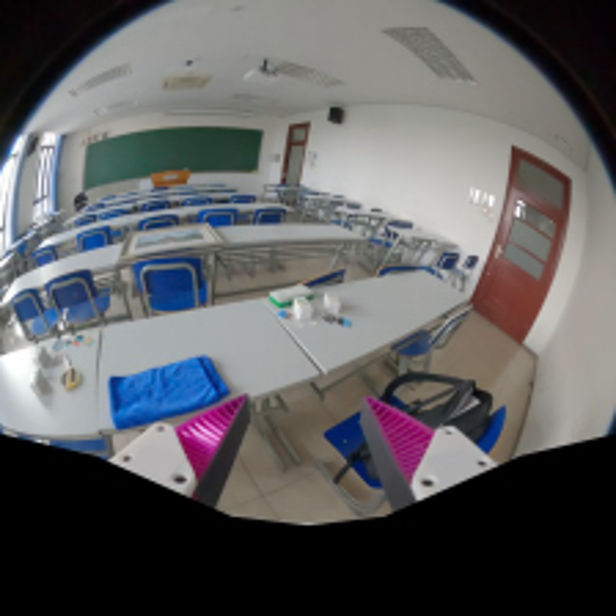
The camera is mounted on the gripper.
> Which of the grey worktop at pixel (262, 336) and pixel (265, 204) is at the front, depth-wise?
grey worktop at pixel (262, 336)
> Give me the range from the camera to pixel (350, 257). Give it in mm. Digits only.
4004
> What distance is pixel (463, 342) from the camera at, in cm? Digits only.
245.9
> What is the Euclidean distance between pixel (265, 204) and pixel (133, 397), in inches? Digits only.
100.6
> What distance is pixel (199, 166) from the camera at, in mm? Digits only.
5519
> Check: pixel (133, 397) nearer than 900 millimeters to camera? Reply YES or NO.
YES.
